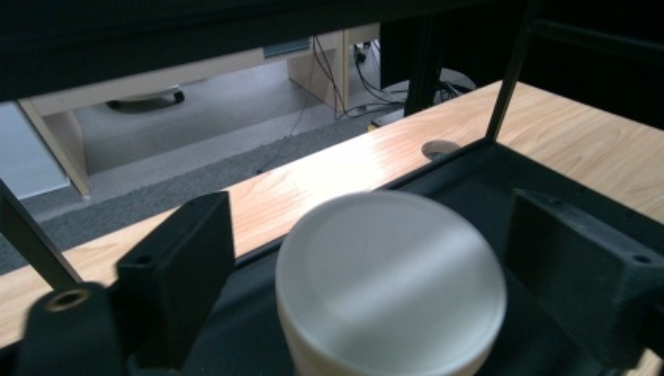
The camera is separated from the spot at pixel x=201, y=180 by 1.4 m.
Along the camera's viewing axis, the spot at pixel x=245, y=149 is 1.6 m out.
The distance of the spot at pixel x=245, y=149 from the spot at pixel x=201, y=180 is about 0.3 m.
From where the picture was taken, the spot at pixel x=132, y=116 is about 1.9 m away.
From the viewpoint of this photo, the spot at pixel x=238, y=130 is 1.7 m away.
